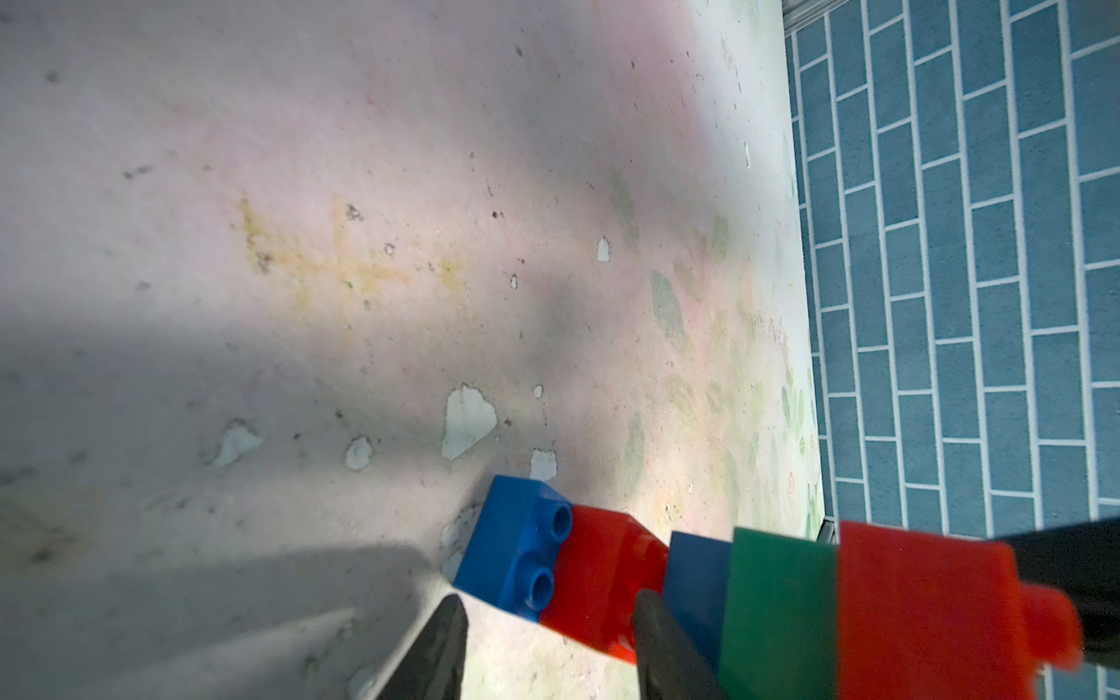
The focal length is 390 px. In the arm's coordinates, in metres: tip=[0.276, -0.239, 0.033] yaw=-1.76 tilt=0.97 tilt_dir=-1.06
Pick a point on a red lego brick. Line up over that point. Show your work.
Red lego brick: pixel (612, 560)
Going straight down, the gripper lands at: (531, 590)
Offset right in the image ≈ 0.014 m
Offset up in the image ≈ 0.007 m
Image right, in the arm's axes = (cos(yaw), sin(yaw)) = (cos(-1.76), sin(-1.76)) = (-0.188, -0.982)
Image up, in the arm's axes = (-sin(yaw), cos(yaw)) = (0.982, -0.188)
Move = offset right × image right + offset up × image up = 0.014 × (-0.188, -0.982) + 0.007 × (0.982, -0.188) = (0.004, -0.015) m
Target = tip + move = (0.276, -0.239) + (0.004, -0.015) = (0.280, -0.254) m
Distance to move = √(0.004² + (-0.015)²) = 0.016 m
Lined up before the move (within 0.02 m)? 0.016 < 0.02, so yes
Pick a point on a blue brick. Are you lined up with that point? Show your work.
Blue brick: pixel (522, 528)
Going straight down, the gripper lands at: (531, 590)
Offset right in the image ≈ 0.000 m
Offset up in the image ≈ 0.013 m
Image right, in the arm's axes = (cos(yaw), sin(yaw)) = (cos(-1.76), sin(-1.76)) = (-0.188, -0.982)
Image up, in the arm's axes = (-sin(yaw), cos(yaw)) = (0.982, -0.188)
Move = offset right × image right + offset up × image up = 0.000 × (-0.188, -0.982) + 0.013 × (0.982, -0.188) = (0.013, -0.002) m
Target = tip + move = (0.276, -0.239) + (0.013, -0.002) = (0.289, -0.241) m
Distance to move = √(0.013² + (-0.002)²) = 0.013 m
Lined up (within 0.02 m)? 0.013 < 0.02, so yes
